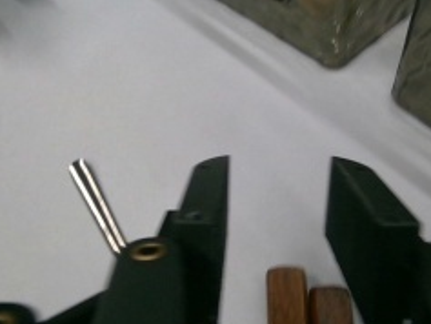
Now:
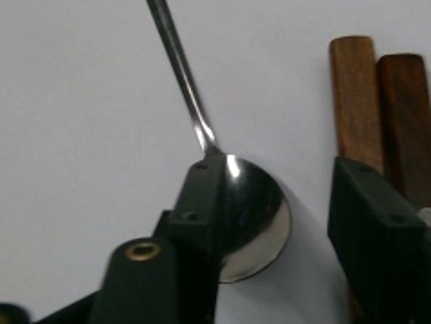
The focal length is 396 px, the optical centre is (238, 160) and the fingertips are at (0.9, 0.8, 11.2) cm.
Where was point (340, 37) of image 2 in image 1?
[275, 267]
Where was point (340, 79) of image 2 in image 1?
[274, 314]
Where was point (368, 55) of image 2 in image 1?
[299, 288]
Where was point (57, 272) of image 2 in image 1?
out of view
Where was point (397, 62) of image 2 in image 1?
[324, 297]
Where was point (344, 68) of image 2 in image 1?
[277, 302]
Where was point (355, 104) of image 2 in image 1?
out of view
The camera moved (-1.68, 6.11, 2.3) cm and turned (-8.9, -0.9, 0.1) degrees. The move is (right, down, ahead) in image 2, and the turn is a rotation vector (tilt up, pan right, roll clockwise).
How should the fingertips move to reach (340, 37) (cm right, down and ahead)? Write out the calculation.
Match in image 1: (275, 267)
Lens distortion: small
With the camera's turn undone = (275, 267) rotated by (8.9, 0.9, -0.1) degrees = (280, 203)
Shift in y = 203 - 37 = 166 px
Pixels from centre = 203 - 160 = 43 px
Depth = (focal length * move down - pixels from centre * move ahead) / shift = (396 * 6.11 - 43 * 2.3) / 166 = (2419.56 - 98.9) / 166 = 2320.66 / 166 = 14.0 cm
Right of the camera = (x - centre x) * depth / focal length = (340 - 238) * 14.0 / 396 = 3.6 cm
Down from the camera = (y - centre y) * depth / focal length = (37 - 160) * 14.0 / 396 = -4.3 cm
From the fingertips = (right, down, depth) - fingertips = (3.6, -4.3, 14.0) - (0.9, 0.8, 11.2) = (2.7, -5.1, 2.8) cm
Between the fingers? no
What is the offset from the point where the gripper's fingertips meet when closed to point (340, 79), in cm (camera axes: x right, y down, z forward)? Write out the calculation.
Match in image 1: (274, 314)
Lens distortion: small
With the camera's turn undone = (274, 314) rotated by (8.9, 0.9, -0.1) degrees = (279, 247)
Shift in y = 247 - 79 = 168 px
Pixels from centre = 247 - 160 = 87 px
Depth = (focal length * move down - pixels from centre * move ahead) / shift = (396 * 6.11 - 87 * 2.3) / 168 = (2419.56 - 200.1) / 168 = 2219.46 / 168 = 13.2 cm
Right of the camera = (x - centre x) * depth / focal length = (340 - 238) * 13.2 / 396 = 3.4 cm
Down from the camera = (y - centre y) * depth / focal length = (79 - 160) * 13.2 / 396 = -2.7 cm
From the fingertips = (right, down, depth) - fingertips = (3.4, -2.7, 13.2) - (0.9, 0.8, 11.2) = (2.5, -3.5, 2.0) cm
Between the fingers? no
